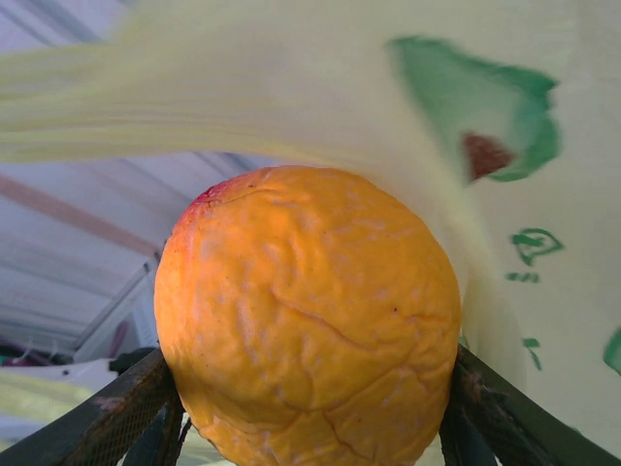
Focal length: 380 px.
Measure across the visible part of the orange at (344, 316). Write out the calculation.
True span: about 6.1 cm
Opposite edges: (156, 316), (460, 316)
Apparent span = 460 - 156 = 304 px
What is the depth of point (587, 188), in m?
0.35
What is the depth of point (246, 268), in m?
0.07
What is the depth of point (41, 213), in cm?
55.6
